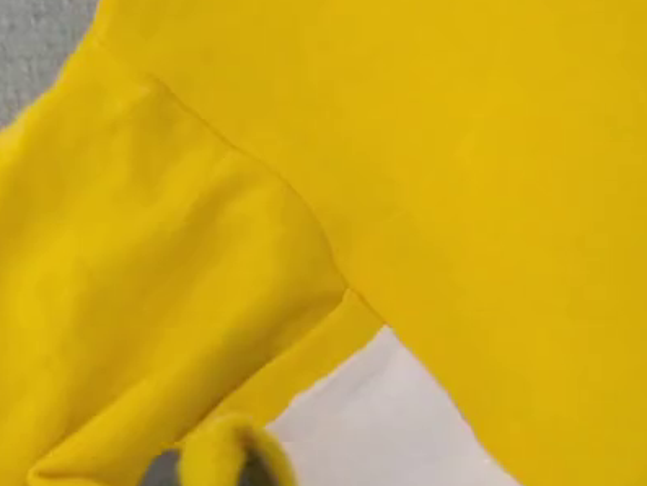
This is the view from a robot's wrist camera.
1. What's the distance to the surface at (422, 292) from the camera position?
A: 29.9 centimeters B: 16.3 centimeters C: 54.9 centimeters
B: 16.3 centimeters
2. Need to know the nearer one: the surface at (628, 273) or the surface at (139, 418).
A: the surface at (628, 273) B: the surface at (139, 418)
B: the surface at (139, 418)
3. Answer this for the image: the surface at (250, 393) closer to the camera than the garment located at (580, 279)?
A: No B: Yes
B: Yes
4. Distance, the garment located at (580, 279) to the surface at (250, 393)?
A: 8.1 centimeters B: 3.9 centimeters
A: 8.1 centimeters
